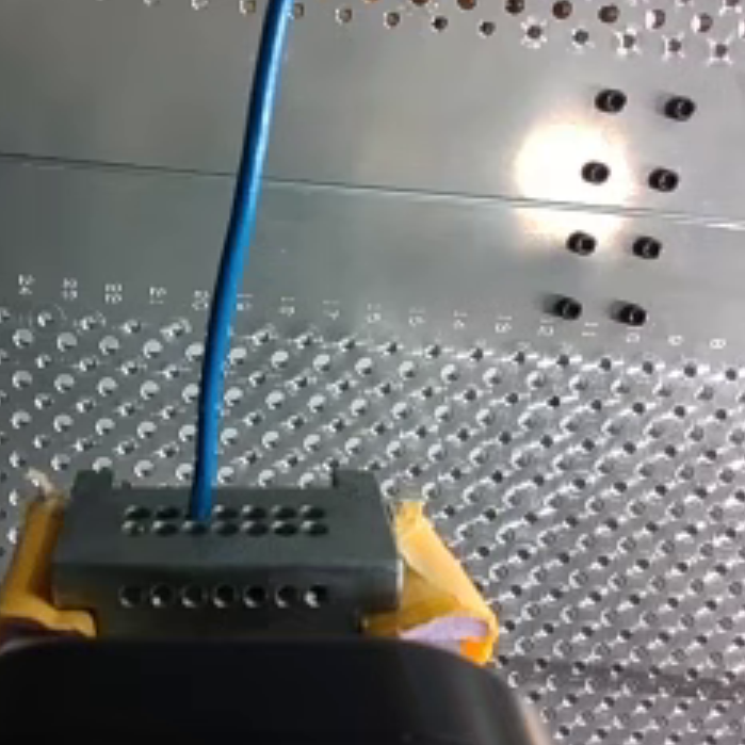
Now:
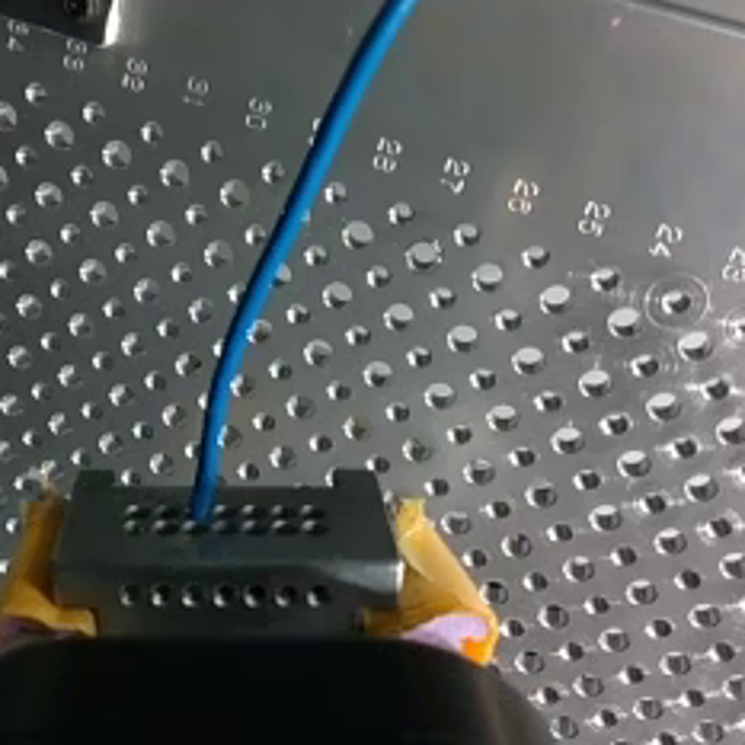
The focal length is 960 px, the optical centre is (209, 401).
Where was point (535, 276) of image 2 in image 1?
out of view
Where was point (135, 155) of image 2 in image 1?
out of view
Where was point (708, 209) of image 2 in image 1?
[40, 261]
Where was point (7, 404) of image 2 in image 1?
out of view
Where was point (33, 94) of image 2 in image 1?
out of view
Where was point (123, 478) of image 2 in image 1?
out of view
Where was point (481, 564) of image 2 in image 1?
[2, 517]
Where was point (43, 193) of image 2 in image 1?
out of view
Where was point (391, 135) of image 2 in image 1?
out of view
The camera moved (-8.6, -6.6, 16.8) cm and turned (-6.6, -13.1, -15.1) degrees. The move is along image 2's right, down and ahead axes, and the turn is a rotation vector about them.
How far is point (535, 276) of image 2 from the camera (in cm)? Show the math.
Same point in image 1: out of view, so can't triangulate
Depth ≈ 27.9 cm
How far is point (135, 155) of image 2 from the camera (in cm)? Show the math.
Same point in image 1: out of view, so can't triangulate
Depth ≈ 30.1 cm
